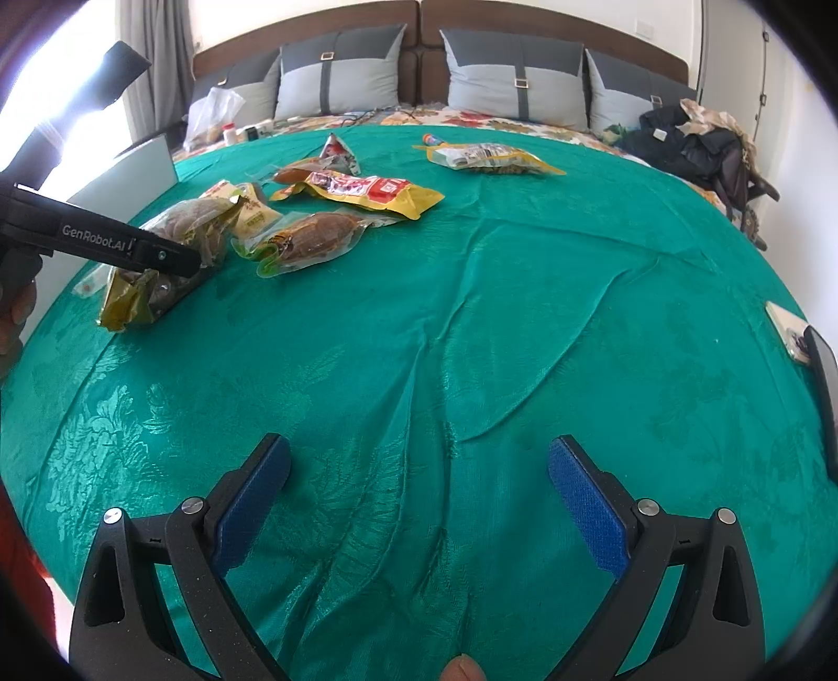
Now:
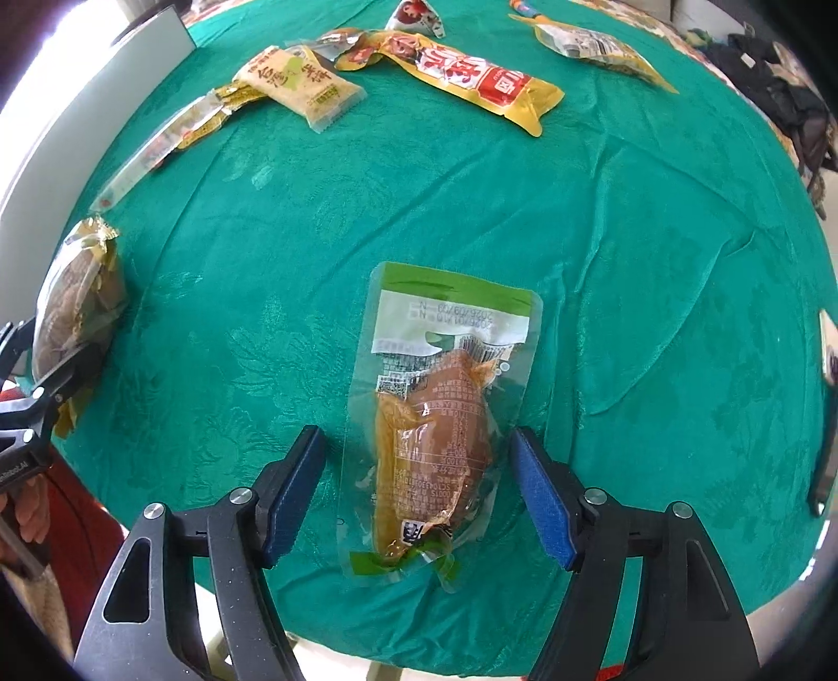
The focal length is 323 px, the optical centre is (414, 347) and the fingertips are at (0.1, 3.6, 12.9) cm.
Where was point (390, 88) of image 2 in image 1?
[304, 210]
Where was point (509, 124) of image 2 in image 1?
[392, 218]
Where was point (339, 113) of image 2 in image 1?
[262, 234]
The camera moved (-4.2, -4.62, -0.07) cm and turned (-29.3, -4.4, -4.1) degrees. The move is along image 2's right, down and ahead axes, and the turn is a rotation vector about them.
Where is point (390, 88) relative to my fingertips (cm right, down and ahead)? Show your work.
Match in image 1: (304, 210)
Lens distortion: too large to triangulate
Estimated depth ≈ 14.6 cm
Right of the camera ≈ -1.4 cm
Down from the camera ≈ -15.4 cm
Offset = (right, down, depth) - fingertips = (-1.4, -15.4, 14.6) - (0.1, 3.6, 12.9) = (-1.5, -19.0, 1.7) cm
Would the fingertips close on that exact spot? no
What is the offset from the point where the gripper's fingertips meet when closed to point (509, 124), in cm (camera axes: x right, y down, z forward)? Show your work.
Match in image 1: (392, 218)
Lens distortion: too large to triangulate
Estimated depth ≈ 13.5 cm
Right of the camera ≈ 5.0 cm
Down from the camera ≈ -11.7 cm
Offset = (right, down, depth) - fingertips = (5.0, -11.7, 13.5) - (0.1, 3.6, 12.9) = (4.9, -15.3, 0.6) cm
Would the fingertips close on that exact spot? no
